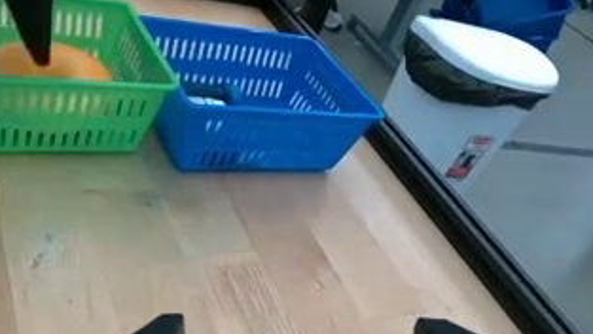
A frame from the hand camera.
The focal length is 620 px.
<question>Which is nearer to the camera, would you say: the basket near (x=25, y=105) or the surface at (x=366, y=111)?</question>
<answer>The basket near (x=25, y=105).</answer>
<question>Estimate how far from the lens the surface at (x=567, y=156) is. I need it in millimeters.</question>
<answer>3078 mm.</answer>
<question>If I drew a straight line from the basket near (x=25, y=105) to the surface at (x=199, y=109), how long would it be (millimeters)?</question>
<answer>97 mm.</answer>
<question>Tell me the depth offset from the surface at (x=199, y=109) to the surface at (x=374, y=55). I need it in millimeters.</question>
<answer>2775 mm.</answer>
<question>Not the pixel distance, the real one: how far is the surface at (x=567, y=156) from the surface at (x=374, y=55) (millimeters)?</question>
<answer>1041 mm.</answer>
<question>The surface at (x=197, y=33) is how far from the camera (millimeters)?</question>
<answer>450 mm.</answer>
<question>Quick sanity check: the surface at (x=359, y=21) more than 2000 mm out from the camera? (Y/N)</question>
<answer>Y.</answer>
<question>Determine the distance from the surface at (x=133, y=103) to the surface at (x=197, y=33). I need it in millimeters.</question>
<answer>111 mm.</answer>
